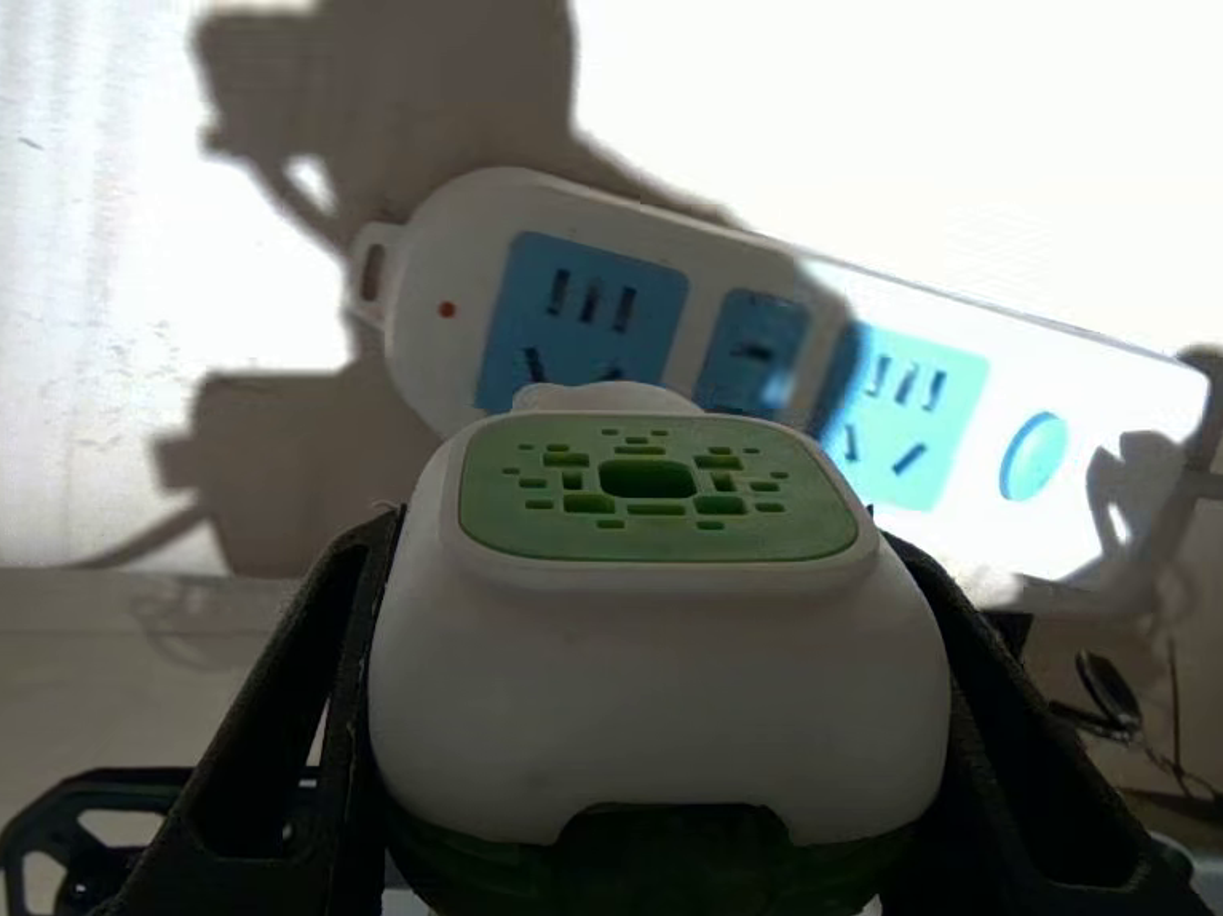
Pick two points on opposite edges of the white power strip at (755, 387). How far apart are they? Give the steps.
Physical size ≈ 20.1 cm
Edges: (350, 269), (1187, 513)
Size in pixels = √((1187 − 350)² + (513 − 269)²) = 872 px
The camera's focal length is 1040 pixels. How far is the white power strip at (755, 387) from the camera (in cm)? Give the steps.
Distance from the camera = focal length × physical size ÷ size in pixels = 1040 × 20.1 ÷ 872 = 24.0 cm
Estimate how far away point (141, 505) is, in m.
0.239
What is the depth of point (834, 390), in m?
0.219
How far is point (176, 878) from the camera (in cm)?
7.5
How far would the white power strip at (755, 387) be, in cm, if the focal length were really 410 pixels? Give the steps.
Distance from the camera = focal length × physical size ÷ size in pixels = 410 × 20.1 ÷ 872 = 9.5 cm
